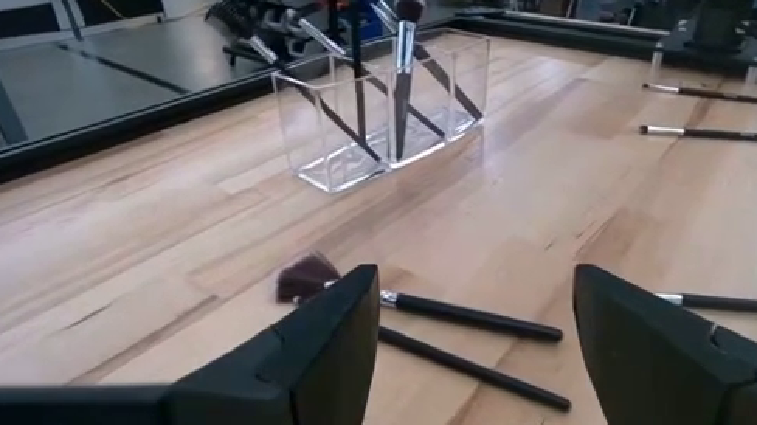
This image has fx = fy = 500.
After a top-bottom mirror of this image, would the silver ferrule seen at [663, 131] sit in the left or right half?
Right
If only the left half of the picture were kept, would the silver ferrule be cropped out?
Yes
